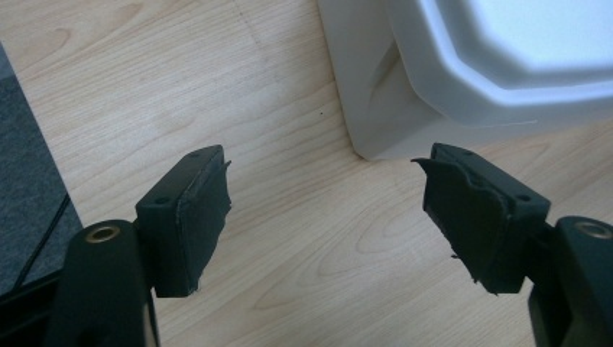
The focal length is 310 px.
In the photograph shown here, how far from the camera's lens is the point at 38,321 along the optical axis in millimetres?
62

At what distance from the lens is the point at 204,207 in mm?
89

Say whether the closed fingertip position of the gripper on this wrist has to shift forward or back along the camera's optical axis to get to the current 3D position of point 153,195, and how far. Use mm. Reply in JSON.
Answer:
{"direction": "back", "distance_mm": 30}

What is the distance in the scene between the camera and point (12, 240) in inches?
31.90

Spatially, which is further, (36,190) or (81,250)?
(36,190)

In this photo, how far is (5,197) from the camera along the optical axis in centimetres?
82.3

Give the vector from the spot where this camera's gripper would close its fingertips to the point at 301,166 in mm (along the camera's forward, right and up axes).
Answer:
(117, -8, 0)

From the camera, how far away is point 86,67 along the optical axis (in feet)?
0.714

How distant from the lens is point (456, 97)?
0.105 meters

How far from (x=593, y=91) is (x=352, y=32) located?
0.125 meters

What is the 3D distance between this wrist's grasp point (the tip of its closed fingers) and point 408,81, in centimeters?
6.2

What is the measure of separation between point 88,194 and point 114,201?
17 mm

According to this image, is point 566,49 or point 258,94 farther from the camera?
point 258,94

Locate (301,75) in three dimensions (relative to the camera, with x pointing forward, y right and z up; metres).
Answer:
(0.237, -0.004, 0.074)

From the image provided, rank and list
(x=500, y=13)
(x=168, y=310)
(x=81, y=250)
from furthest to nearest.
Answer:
(x=168, y=310) > (x=500, y=13) > (x=81, y=250)

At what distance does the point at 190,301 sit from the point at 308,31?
0.212 m

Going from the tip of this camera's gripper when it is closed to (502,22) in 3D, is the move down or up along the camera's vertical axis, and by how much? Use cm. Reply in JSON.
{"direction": "up", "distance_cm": 4.0}

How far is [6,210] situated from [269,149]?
974mm

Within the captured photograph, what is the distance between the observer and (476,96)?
0.101 m

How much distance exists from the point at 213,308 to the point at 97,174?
11.7cm

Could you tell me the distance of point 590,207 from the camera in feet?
0.804

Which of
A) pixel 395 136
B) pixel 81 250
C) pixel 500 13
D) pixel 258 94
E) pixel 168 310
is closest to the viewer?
pixel 81 250

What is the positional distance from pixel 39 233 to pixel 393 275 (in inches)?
38.48

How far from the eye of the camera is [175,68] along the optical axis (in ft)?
0.740

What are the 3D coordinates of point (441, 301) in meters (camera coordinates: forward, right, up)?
(0.220, 0.095, -0.090)

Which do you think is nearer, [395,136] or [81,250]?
[81,250]

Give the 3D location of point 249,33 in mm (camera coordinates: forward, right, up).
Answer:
(237, -43, 106)
